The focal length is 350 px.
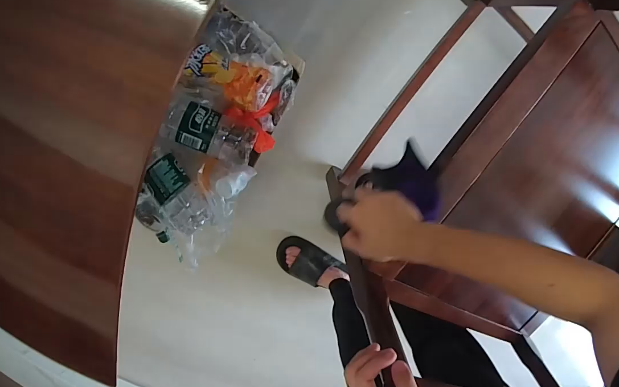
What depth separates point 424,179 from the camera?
0.469m

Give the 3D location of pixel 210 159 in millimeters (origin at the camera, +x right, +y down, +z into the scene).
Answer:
(-153, -52, 518)

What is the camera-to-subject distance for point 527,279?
286 mm

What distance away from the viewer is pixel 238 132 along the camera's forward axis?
1.674 feet

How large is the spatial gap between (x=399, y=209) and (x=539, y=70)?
29.3cm

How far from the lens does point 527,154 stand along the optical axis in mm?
475

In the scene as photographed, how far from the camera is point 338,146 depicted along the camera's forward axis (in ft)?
2.969

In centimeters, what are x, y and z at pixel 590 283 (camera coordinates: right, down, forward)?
(26.4, 8.4, 24.8)

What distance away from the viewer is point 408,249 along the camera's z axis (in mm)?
415

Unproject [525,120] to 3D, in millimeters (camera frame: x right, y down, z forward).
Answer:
(314, -118, 444)

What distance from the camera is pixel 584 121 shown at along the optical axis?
448 millimetres

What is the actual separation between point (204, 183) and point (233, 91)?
14.2 centimetres

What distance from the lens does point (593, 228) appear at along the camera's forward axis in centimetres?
55.3

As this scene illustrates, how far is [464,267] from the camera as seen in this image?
13.63 inches
